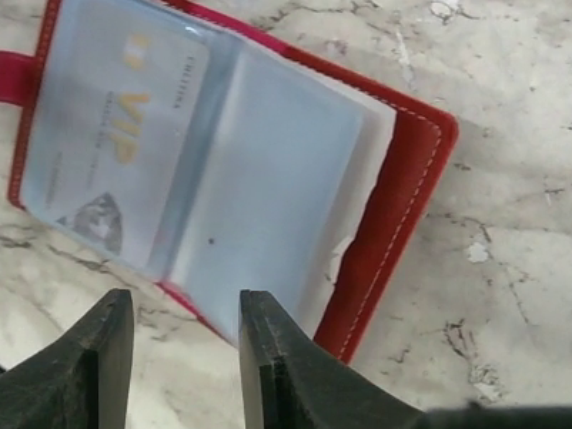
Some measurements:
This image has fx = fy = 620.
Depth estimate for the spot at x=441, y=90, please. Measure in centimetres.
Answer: Its depth is about 18.9 centimetres.
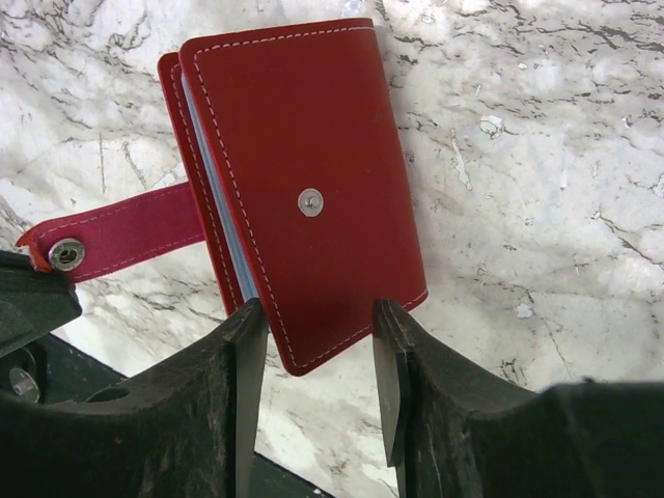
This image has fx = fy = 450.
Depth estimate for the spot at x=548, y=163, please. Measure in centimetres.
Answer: Its depth is about 15.6 centimetres.
